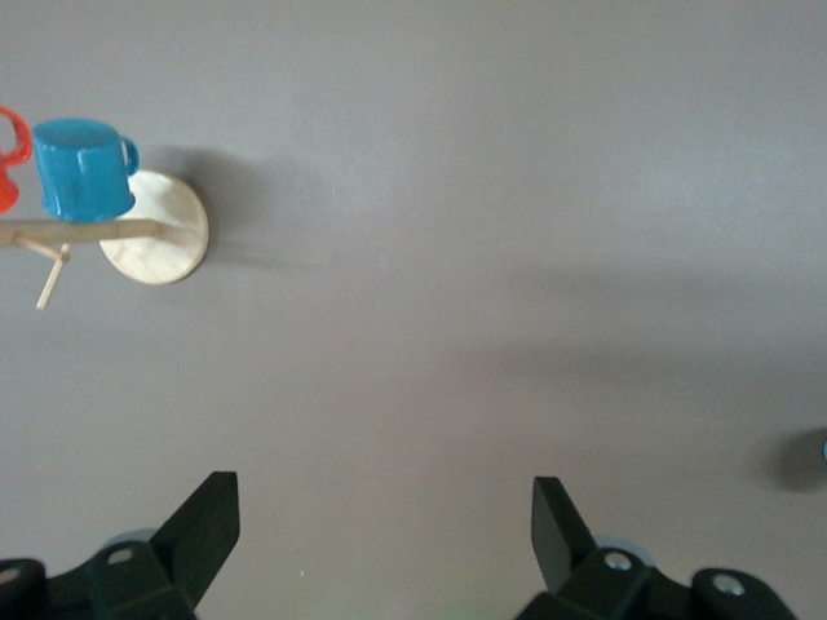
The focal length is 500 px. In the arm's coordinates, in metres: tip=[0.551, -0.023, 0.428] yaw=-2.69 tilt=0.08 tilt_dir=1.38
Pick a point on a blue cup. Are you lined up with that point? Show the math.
Blue cup: pixel (87, 162)
Where the gripper would land: (426, 313)
Gap right in the picture ~ -0.281 m
Gap up in the picture ~ 0.159 m
Picture right, in the arm's axes = (cos(yaw), sin(yaw)) = (cos(-2.69), sin(-2.69)) = (-0.900, -0.436)
Picture up, in the arm's axes = (-sin(yaw), cos(yaw)) = (0.436, -0.900)
Move = gap right * picture right + gap up * picture up = -0.281 * (-0.900, -0.436) + 0.159 * (0.436, -0.900) = (0.322, -0.021) m
New position = tip + move = (0.551, -0.023) + (0.322, -0.021) = (0.873, -0.044) m
Distance to move = sqrt(0.322**2 + (-0.021)**2) = 0.323 m
Lined up (within 0.02 m)? 0.323 >= 0.02, so no
